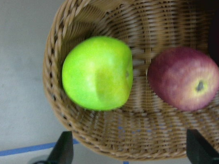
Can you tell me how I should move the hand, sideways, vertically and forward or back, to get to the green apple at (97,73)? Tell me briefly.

To get to the green apple at (97,73): 2.9 cm left, 4.8 cm up and 3.3 cm forward.

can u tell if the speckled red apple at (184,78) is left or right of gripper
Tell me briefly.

Hmm, right.

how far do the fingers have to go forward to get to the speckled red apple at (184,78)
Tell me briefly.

About 5.0 cm.

